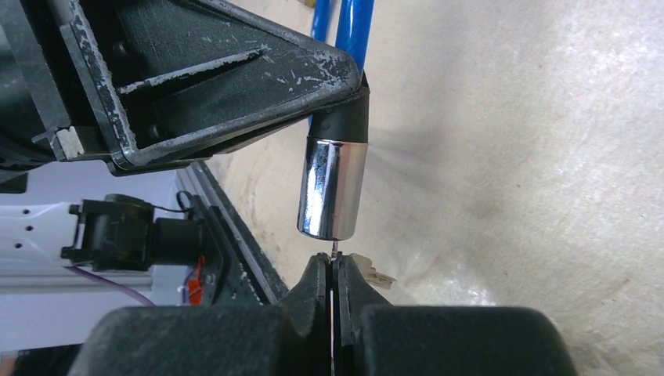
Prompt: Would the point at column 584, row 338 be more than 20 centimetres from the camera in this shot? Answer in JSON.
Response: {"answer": false}

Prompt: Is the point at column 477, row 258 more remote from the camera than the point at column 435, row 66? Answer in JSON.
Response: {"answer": false}

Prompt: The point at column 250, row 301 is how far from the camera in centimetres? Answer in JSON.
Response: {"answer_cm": 33.9}

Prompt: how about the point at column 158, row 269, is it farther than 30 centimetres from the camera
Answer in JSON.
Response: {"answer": true}

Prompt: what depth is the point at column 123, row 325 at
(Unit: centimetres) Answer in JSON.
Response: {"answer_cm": 3.3}

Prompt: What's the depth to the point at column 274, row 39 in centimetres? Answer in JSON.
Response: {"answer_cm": 11.7}

